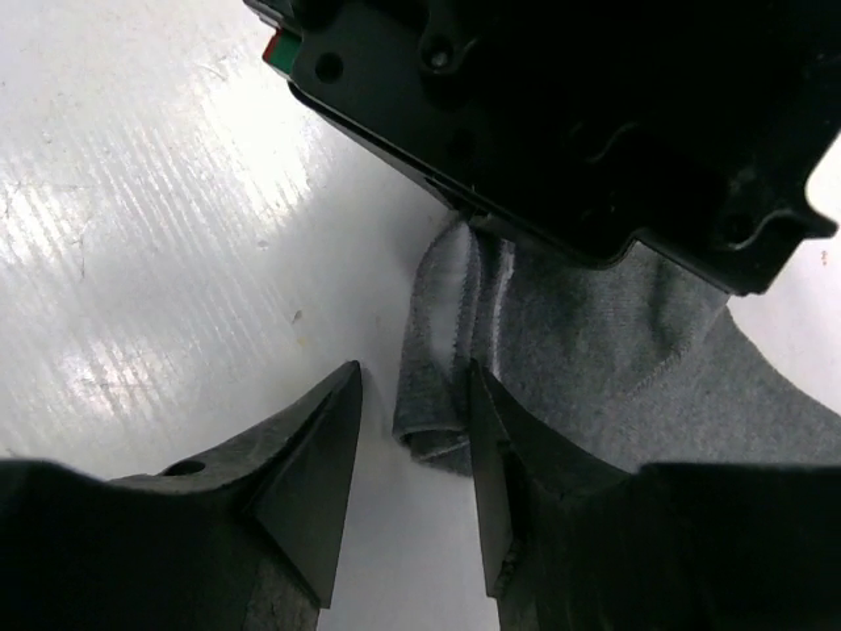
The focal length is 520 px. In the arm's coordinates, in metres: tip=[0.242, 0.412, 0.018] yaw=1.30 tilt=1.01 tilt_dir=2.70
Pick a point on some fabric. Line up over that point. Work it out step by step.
Fabric: at (628, 355)
Spot straight below the gripper: (412, 377)
Offset right in the picture ≈ 0.076 m
Offset up in the picture ≈ 0.007 m
Picture right, in the arm's axes = (cos(yaw), sin(yaw)) = (cos(1.30), sin(1.30)) = (0.267, 0.964)
Picture up, in the arm's axes = (-sin(yaw), cos(yaw)) = (-0.964, 0.267)
Move = offset right × picture right + offset up × picture up = 0.076 × (0.267, 0.964) + 0.007 × (-0.964, 0.267) = (0.014, 0.075) m
Target = tip + move = (0.242, 0.412) + (0.014, 0.075) = (0.256, 0.487) m
Distance to move = √(0.014² + 0.075²) = 0.076 m
Lined up to begin with (within 0.02 m)? 0.076 ≥ 0.02, so no
